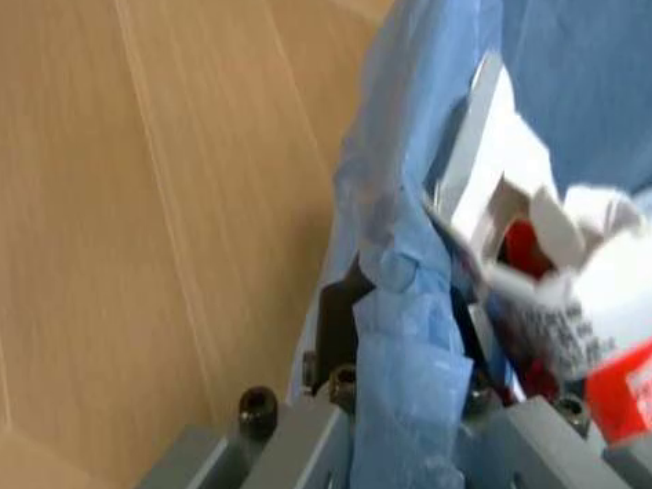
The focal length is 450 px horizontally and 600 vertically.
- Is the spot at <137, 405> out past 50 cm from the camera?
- No
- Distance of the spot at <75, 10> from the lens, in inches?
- ~18.8 in
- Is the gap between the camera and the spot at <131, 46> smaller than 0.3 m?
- No
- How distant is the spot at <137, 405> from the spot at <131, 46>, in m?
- ~0.270 m
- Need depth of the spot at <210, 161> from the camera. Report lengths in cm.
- ~42.1 cm
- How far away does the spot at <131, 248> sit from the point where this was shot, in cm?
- ~39.5 cm
